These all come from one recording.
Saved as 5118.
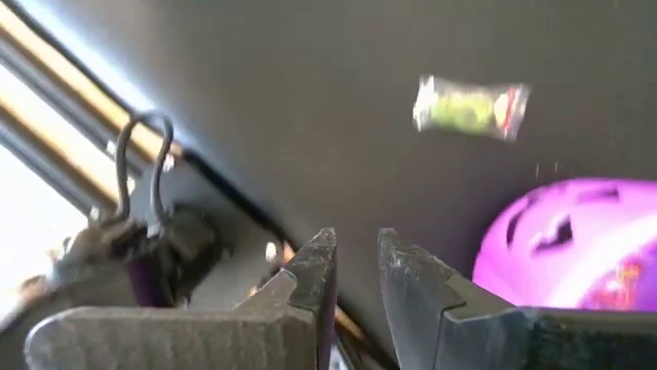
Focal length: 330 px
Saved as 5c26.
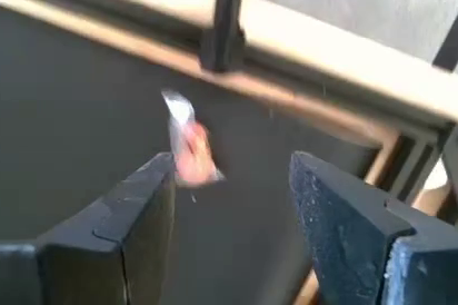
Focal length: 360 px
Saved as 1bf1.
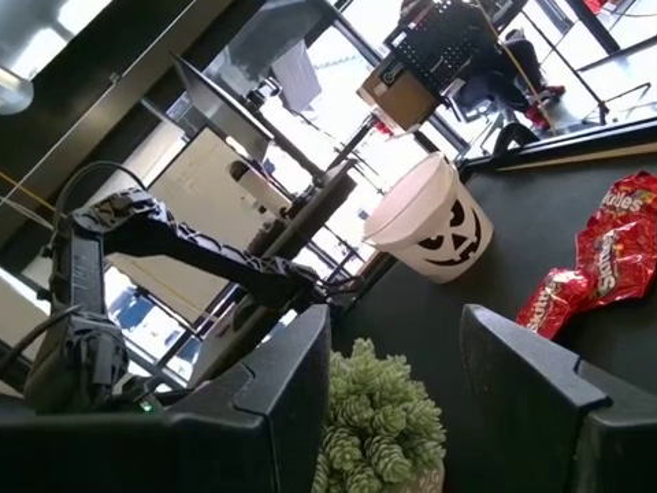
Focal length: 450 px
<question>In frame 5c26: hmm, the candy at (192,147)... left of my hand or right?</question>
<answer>Easy: left.</answer>
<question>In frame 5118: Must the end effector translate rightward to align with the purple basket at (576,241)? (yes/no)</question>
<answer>Yes.</answer>
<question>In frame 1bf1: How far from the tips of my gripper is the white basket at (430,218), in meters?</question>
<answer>Close to 0.415 m.</answer>
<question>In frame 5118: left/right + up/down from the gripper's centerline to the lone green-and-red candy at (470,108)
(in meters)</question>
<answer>You'd go 0.097 m right and 0.026 m up.</answer>
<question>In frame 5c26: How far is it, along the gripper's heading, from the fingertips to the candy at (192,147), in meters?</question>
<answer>I'd say 0.124 m.</answer>
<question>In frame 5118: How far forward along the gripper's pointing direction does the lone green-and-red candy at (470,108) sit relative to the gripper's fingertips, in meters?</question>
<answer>About 0.165 m, forward only.</answer>
